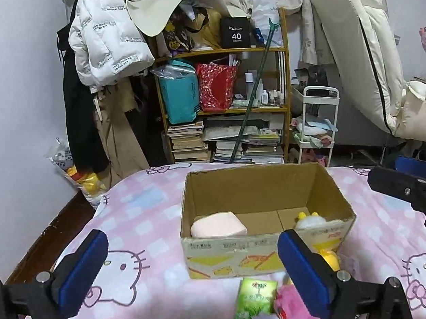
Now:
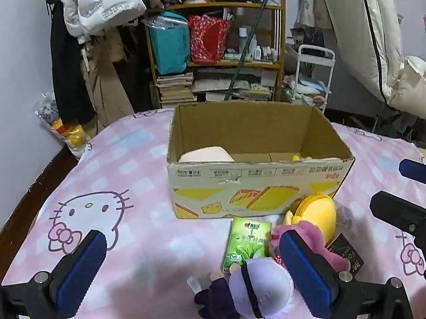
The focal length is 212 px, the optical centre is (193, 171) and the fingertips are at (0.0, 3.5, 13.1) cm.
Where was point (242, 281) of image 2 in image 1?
out of view
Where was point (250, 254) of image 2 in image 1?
[257, 311]
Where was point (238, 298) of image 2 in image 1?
out of view
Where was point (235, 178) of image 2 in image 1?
[243, 248]
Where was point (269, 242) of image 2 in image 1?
[274, 300]
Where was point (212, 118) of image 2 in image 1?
[222, 184]
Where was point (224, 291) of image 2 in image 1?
out of view
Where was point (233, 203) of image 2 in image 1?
[242, 266]
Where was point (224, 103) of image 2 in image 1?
[233, 167]
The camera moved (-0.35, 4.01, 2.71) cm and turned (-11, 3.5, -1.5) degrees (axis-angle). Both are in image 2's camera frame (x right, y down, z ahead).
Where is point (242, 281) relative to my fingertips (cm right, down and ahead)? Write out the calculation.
Match in image 1: out of view, so can't triangulate
Depth by eye ~ 18.6 cm
Right of the camera ~ 5.0 cm
Down from the camera ~ 10.9 cm
Offset = (right, down, depth) - fingertips = (5.0, 10.9, 18.6) - (0.0, 3.5, 13.1) = (5.0, 7.4, 5.5) cm
If I closed now, would that point be between the fingertips? no
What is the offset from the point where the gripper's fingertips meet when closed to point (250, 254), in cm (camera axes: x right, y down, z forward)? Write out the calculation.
Match in image 1: (257, 311)
Lens distortion: too large to triangulate
Depth by eye ~ 23.2 cm
Right of the camera ~ 6.9 cm
Down from the camera ~ 9.9 cm
Offset = (right, down, depth) - fingertips = (6.9, 9.9, 23.2) - (0.0, 3.5, 13.1) = (6.9, 6.4, 10.1) cm
If I closed now, would that point be between the fingertips? no
